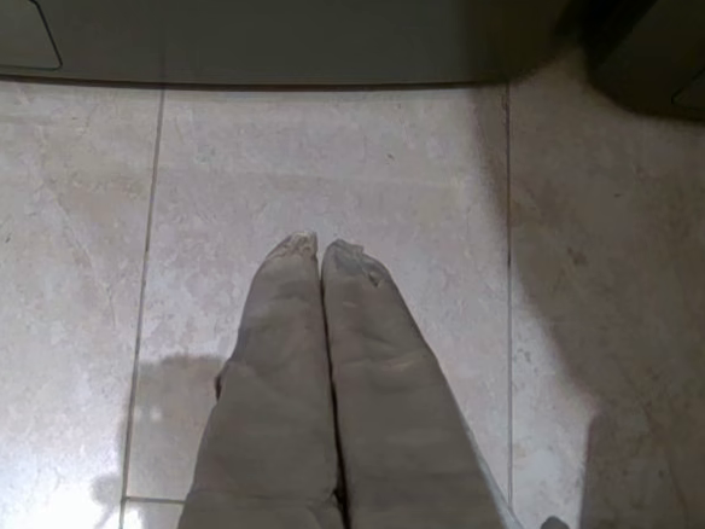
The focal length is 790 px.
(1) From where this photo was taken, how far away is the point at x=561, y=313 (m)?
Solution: 0.745
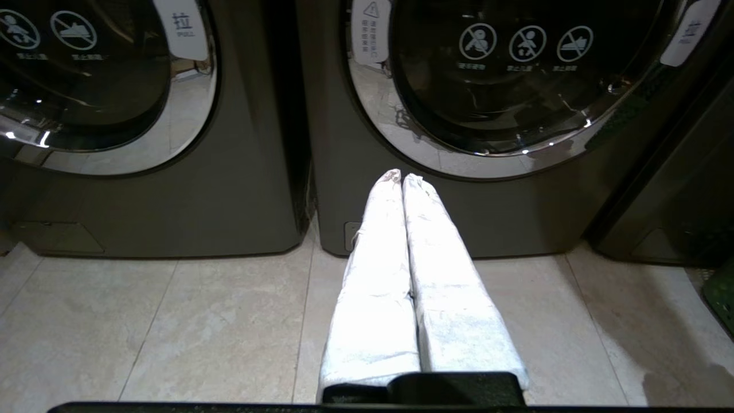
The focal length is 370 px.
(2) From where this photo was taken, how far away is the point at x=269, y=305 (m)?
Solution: 0.855
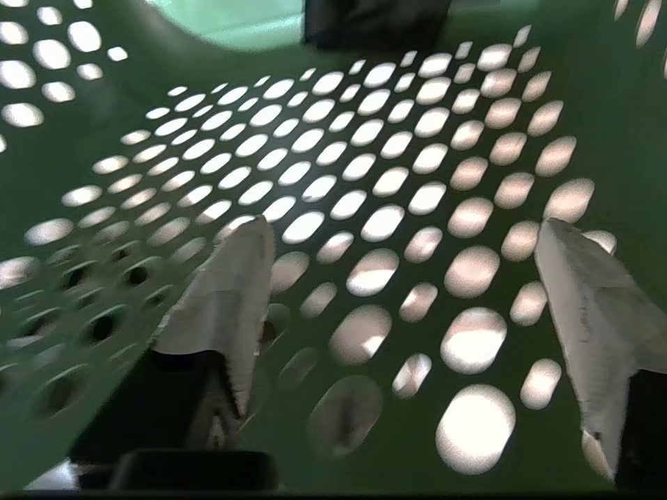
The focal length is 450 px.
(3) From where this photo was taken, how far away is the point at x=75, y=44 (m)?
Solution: 0.307
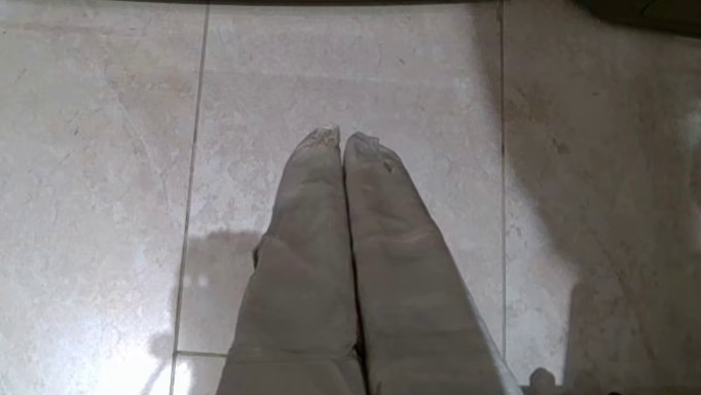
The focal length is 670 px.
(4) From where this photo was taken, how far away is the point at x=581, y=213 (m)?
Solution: 0.740
